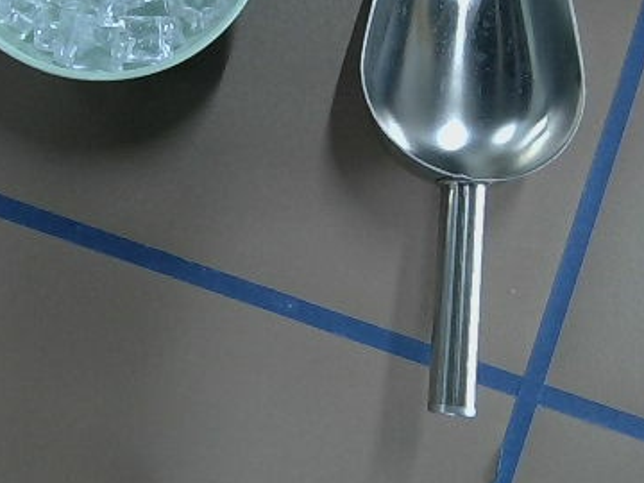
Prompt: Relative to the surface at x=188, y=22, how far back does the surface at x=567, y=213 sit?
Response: 6.4 centimetres

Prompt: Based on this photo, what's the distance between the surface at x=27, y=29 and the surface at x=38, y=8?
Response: 1.1 centimetres

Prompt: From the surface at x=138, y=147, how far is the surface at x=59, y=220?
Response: 4.8 centimetres

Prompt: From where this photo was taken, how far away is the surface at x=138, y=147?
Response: 37.4 centimetres

